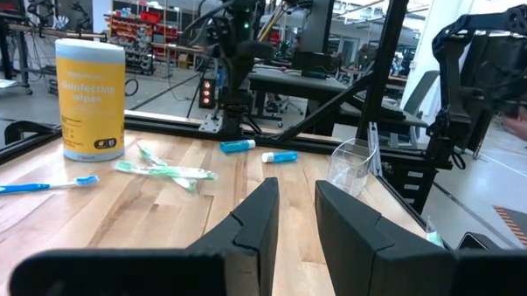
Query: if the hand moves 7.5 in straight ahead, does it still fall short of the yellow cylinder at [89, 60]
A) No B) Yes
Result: B)
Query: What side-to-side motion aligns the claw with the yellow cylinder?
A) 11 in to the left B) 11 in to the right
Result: A)
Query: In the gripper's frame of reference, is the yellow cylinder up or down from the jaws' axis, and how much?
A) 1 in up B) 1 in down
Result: A)
